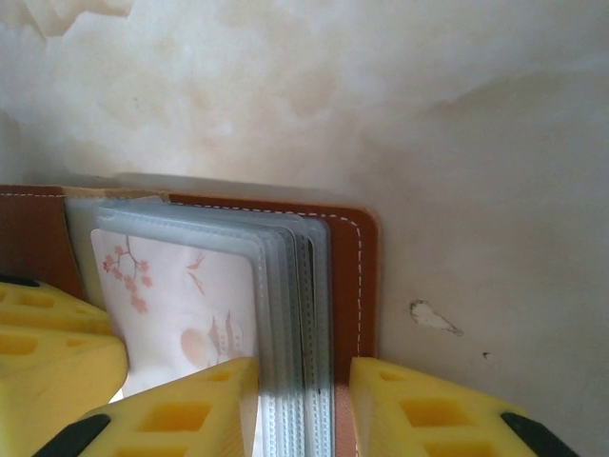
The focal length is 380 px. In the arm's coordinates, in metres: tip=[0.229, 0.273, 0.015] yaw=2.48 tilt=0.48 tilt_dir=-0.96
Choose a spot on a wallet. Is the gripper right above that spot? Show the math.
Wallet: at (41, 221)
Spot straight below the gripper: (307, 374)
Gap right in the image ≈ -0.099 m
Gap up in the image ≈ 0.028 m
Image right, in the arm's axes = (cos(yaw), sin(yaw)) = (cos(2.48), sin(2.48)) = (-0.789, 0.614)
Image up, in the arm's axes = (-sin(yaw), cos(yaw)) = (-0.614, -0.789)
Move = gap right × image right + gap up × image up = -0.099 × (-0.789, 0.614) + 0.028 × (-0.614, -0.789) = (0.061, -0.083) m
New position = tip + move = (0.229, 0.273) + (0.061, -0.083) = (0.290, 0.190) m
Distance to move = √(0.061² + (-0.083)²) = 0.103 m
Lined up (within 0.02 m)? 0.103 ≥ 0.02, so no
